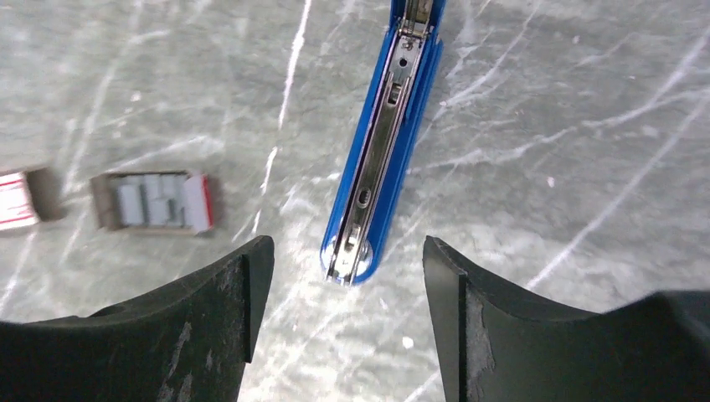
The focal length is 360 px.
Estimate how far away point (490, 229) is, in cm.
21.4
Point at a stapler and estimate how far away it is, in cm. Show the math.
Location: (382, 142)
Opposite edges: (356, 131), (414, 147)
Span in pixels = √((414 - 356)² + (147 - 131)²) = 60 px
Physical span ≈ 3.4 cm
Distance = focal length × physical span / span in pixels = 360 × 3.4 / 60 = 20.4 cm
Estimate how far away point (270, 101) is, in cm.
22.3
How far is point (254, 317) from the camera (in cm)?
12.3
